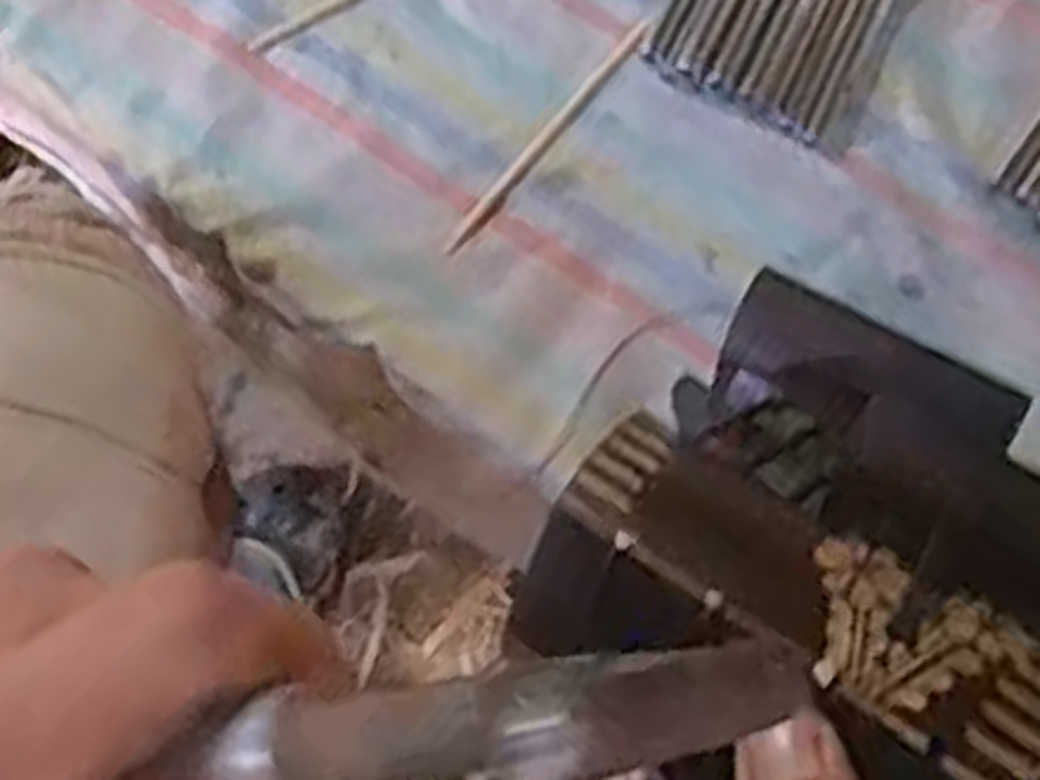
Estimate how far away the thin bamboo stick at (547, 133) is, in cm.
48.0
